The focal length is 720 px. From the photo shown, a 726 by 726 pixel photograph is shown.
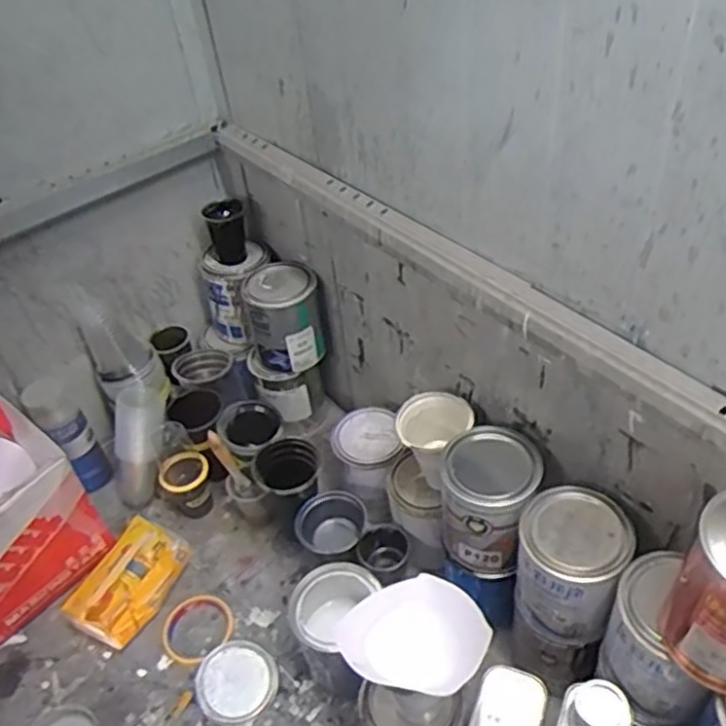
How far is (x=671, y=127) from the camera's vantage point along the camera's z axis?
0.50 meters

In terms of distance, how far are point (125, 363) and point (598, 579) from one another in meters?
0.73

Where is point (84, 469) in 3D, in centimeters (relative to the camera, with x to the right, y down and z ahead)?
(-43.8, 16.7, 113.6)

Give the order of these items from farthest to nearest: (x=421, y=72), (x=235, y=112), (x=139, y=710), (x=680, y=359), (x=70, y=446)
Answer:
(x=70, y=446), (x=235, y=112), (x=139, y=710), (x=421, y=72), (x=680, y=359)

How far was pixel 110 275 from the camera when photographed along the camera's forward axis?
1.09 metres

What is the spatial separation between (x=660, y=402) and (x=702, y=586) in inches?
5.68

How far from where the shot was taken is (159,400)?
113.6 cm

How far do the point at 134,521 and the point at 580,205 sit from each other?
773mm

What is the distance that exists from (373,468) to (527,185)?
1.576 ft

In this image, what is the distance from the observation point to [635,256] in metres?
0.58

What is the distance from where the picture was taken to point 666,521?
703mm

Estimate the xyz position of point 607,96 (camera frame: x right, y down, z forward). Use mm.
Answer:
(178, -194, 527)

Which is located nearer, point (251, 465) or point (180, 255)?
point (251, 465)

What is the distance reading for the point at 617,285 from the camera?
0.61 meters

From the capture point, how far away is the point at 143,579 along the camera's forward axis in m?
1.00

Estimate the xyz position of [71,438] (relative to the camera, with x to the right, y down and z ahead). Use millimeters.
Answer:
(-442, 114, 1097)

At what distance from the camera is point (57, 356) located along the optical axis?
3.624 feet

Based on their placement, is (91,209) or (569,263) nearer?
(569,263)

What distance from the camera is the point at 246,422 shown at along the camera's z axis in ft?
3.60

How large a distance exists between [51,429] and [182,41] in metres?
0.58

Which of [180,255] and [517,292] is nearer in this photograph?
[517,292]

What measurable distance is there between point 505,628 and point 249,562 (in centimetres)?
38.1

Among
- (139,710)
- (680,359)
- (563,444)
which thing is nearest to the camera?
(680,359)
